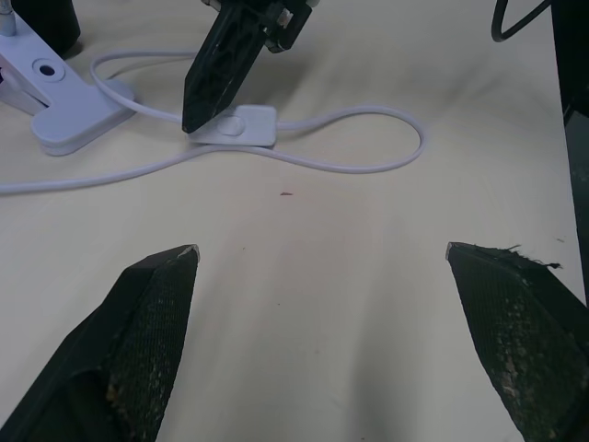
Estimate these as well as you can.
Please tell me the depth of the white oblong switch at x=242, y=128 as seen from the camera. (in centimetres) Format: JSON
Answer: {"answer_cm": 22.5}
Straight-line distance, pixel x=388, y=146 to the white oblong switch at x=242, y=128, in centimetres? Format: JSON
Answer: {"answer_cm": 9.8}
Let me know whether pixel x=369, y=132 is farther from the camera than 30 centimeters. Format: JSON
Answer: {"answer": false}
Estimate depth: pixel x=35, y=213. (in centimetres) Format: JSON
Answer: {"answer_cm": 19.5}
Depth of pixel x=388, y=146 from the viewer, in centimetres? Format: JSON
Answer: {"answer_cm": 24.5}
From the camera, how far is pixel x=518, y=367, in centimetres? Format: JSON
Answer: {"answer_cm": 7.2}
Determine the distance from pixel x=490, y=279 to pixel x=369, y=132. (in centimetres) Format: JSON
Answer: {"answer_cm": 18.8}
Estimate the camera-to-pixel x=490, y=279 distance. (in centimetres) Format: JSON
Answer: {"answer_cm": 8.2}
